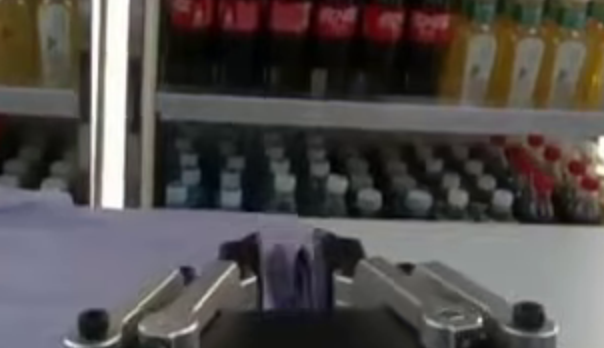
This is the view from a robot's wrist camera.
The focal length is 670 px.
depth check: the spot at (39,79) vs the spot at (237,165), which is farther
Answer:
The spot at (237,165)
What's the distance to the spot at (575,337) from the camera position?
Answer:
Approx. 0.368 meters
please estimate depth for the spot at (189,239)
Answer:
Approx. 0.415 meters
